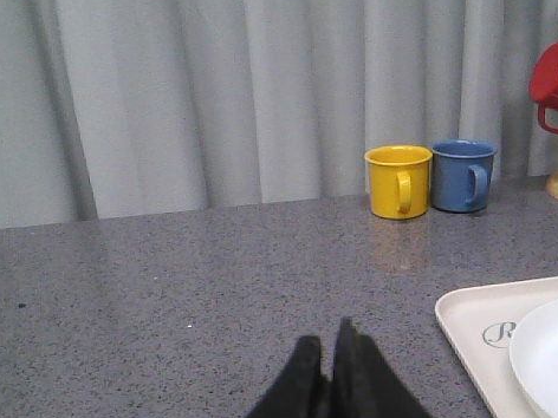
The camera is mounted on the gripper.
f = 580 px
Query: The yellow mug width? Round it. Don't use digits.
Result: seven centimetres
Query: What's the depth of the yellow mug in this frame? Round it. Don't use digits.
Result: sixty-three centimetres
